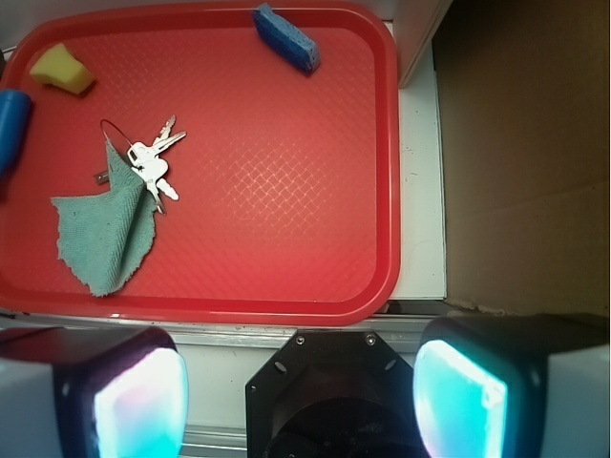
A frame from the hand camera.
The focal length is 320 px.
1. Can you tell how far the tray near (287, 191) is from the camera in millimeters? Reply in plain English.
From the viewpoint of this photo, the tray near (287, 191) is 293 mm away.
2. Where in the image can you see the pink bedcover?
There isn't a pink bedcover in this view.
